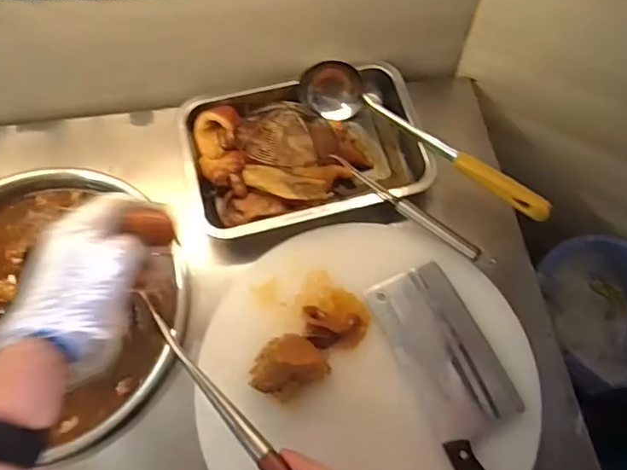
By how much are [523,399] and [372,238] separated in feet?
0.802

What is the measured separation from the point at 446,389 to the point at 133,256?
36.2 centimetres

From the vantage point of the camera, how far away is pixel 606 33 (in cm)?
131.0

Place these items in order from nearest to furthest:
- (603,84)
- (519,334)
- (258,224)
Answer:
(519,334)
(258,224)
(603,84)

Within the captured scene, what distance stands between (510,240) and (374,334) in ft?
0.735

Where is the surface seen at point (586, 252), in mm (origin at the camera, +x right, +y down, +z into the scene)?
(449, 29, 895)

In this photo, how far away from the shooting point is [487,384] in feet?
1.960

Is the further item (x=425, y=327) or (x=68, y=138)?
(x=68, y=138)

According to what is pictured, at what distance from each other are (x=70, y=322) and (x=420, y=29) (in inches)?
24.31

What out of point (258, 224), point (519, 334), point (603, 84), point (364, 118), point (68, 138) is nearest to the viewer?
point (519, 334)

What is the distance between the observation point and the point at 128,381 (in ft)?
2.083

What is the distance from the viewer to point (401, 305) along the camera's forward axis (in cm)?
64.2

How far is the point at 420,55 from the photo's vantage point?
792mm

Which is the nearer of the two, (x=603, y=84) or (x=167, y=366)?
(x=167, y=366)

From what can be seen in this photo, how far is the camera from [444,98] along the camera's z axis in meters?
0.828

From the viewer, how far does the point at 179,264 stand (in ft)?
2.232

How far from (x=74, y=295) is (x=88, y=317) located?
0.84 inches

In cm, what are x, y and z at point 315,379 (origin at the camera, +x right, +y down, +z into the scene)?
(0.2, 15.5, 60.1)

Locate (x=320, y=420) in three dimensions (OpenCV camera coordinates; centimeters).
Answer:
(0.7, 19.6, 59.3)

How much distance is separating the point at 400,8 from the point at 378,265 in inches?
15.17

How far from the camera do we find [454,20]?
743 mm

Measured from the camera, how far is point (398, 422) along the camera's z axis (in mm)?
588

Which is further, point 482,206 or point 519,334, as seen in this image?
point 482,206
